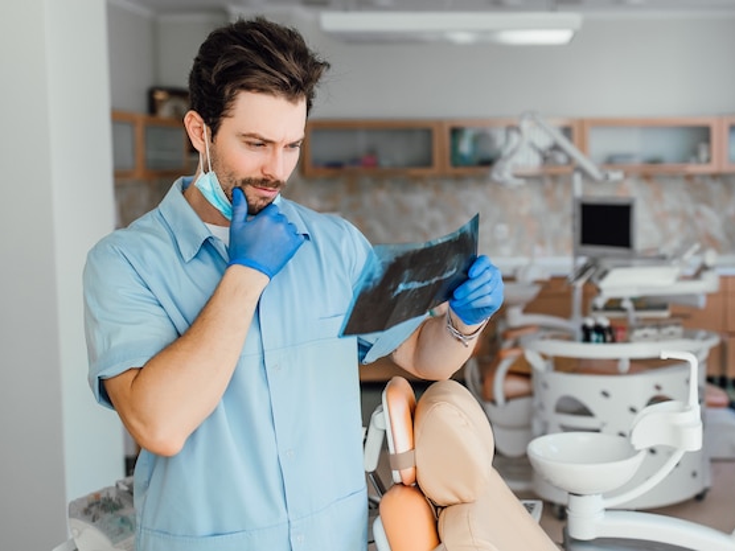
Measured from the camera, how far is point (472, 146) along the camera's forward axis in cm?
671

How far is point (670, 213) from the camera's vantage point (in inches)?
272

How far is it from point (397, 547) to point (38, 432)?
57.9 inches

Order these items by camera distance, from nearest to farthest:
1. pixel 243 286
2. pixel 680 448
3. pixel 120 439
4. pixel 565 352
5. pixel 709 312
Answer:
pixel 243 286 → pixel 680 448 → pixel 120 439 → pixel 565 352 → pixel 709 312

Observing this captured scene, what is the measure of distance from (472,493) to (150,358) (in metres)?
0.67

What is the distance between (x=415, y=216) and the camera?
22.9 feet

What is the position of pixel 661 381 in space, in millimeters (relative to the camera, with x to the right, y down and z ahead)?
(1204, 433, 3833)

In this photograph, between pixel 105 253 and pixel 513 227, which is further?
pixel 513 227

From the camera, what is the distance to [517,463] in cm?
469

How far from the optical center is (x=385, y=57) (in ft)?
22.3

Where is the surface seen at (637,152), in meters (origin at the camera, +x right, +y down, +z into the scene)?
(1.93, -0.88, 6.68)

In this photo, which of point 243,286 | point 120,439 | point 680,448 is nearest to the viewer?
point 243,286

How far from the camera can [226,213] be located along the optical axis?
1.48 m

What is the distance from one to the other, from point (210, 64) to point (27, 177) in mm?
1435

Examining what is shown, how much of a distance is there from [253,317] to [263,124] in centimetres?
29

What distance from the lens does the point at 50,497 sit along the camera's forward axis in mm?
2721

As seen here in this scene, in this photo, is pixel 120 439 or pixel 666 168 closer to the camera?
pixel 120 439

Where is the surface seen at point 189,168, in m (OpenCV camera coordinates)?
(-1.28, -0.77, 6.77)

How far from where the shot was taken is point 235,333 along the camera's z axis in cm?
130

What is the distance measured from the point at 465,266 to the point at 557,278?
16.1ft

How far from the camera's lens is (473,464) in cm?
166

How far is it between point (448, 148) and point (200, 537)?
17.9 ft
